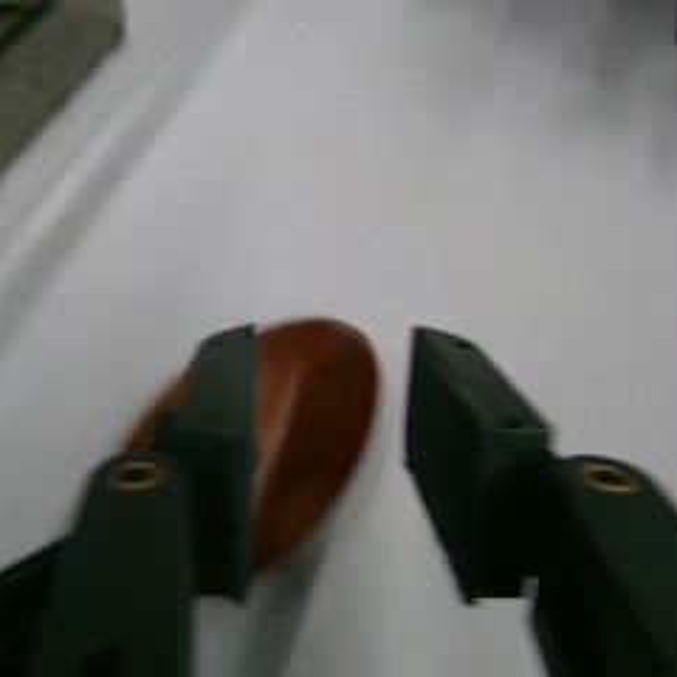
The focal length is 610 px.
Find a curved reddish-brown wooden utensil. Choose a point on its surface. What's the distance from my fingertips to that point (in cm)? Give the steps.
Where the fingertips would meet: pixel (331, 379), depth ≈ 11.4 cm
Curved reddish-brown wooden utensil: pixel (317, 365), depth ≈ 10.9 cm
Ahead = object depth - fingertip depth = 10.9 - 11.4 = -0.5 cm
Right of the fingertips ≈ -0.3 cm
Down from the fingertips ≈ -0.3 cm
Total distance = √(ahead² + right² + down²) = √((-0.5)² + (-0.3)² + (-0.3)²) = 0.7 cm
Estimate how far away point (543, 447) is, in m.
0.072
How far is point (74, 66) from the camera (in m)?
0.181
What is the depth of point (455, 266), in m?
0.169
